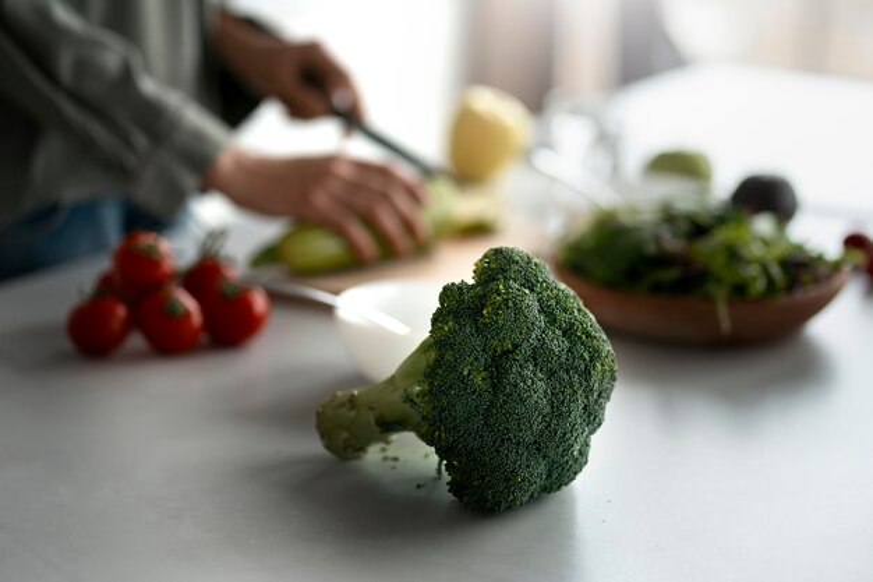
spatial distance the cherry tomato @ (170, 320) to the broccoli @ (492, 387): 0.3 metres
the cherry tomato @ (170, 320) range from camera: 1.3 metres
the white bowl @ (381, 337) depth from viewpoint: 1.3 metres
point (156, 133) depth value: 1.5 metres
depth to the broccoli @ (492, 387): 1.1 metres
